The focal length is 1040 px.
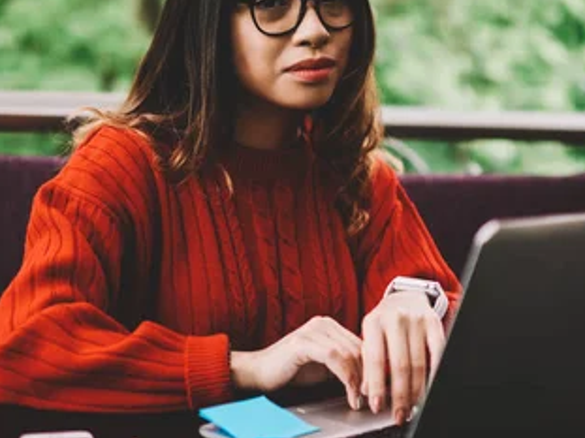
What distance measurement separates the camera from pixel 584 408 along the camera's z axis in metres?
0.96

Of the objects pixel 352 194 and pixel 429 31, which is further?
pixel 429 31

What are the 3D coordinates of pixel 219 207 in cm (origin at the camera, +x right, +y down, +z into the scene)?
(-10, -2, 144)

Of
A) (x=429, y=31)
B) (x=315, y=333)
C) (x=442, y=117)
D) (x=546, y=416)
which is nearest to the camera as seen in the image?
(x=546, y=416)

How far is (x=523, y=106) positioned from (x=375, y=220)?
2.87m

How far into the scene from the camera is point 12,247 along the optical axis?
1837mm

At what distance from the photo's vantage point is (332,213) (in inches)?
61.0

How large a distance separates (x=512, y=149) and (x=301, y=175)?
266 centimetres

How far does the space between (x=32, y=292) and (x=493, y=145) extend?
9.95 feet

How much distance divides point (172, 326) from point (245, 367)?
0.30 metres

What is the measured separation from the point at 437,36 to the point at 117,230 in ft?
10.1

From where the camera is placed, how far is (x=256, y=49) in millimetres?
1356

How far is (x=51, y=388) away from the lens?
43.3 inches

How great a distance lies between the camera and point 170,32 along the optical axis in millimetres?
1448

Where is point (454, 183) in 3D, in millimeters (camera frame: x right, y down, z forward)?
(327, -72, 2101)

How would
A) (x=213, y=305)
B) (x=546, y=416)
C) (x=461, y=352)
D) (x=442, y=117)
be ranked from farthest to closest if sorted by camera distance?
(x=442, y=117) → (x=213, y=305) → (x=546, y=416) → (x=461, y=352)

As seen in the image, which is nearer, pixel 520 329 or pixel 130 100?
pixel 520 329

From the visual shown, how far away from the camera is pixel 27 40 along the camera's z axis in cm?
394

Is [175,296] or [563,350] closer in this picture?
[563,350]

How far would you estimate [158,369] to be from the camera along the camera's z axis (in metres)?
1.11

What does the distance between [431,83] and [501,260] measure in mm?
3505

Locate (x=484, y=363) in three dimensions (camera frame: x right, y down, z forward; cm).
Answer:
(14, 11, 77)

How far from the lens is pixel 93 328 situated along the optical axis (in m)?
1.14
